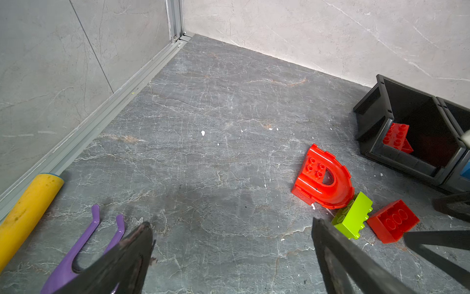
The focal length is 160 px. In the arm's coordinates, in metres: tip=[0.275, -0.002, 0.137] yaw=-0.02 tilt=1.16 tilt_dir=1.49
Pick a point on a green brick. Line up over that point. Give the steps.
Green brick: pixel (350, 218)
Going straight down, the gripper lands at: (217, 260)
Error right in the image ≈ 0.165 m
Error up in the image ≈ 0.039 m
Image right, in the arm's axes = (cos(yaw), sin(yaw)) = (cos(-0.02), sin(-0.02)) = (1.000, -0.020)
Image up, in the arm's axes = (-sin(yaw), cos(yaw)) = (0.020, 1.000)
Move = error right × image right + error up × image up = 0.165 × (1.000, -0.020) + 0.039 × (0.020, 1.000) = (0.166, 0.036) m
New position = tip + move = (0.275, -0.002) + (0.166, 0.036) = (0.441, 0.034) m
Length of the move = √(0.166² + 0.036²) = 0.170 m
Lined up already (within 0.02 m)? 0.170 ≥ 0.02, so no
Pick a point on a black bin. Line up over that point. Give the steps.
Black bin: pixel (426, 121)
Going straight down, the gripper lands at: (217, 260)
Error right in the image ≈ 0.392 m
Error up in the image ≈ 0.204 m
Image right, in the arm's axes = (cos(yaw), sin(yaw)) = (cos(-0.02), sin(-0.02)) = (1.000, -0.020)
Image up, in the arm's axes = (-sin(yaw), cos(yaw)) = (0.020, 1.000)
Move = error right × image right + error up × image up = 0.392 × (1.000, -0.020) + 0.204 × (0.020, 1.000) = (0.396, 0.196) m
New position = tip + move = (0.275, -0.002) + (0.396, 0.196) = (0.671, 0.194) m
Length of the move = √(0.396² + 0.196²) = 0.442 m
Lined up already (within 0.02 m)? 0.442 ≥ 0.02, so no
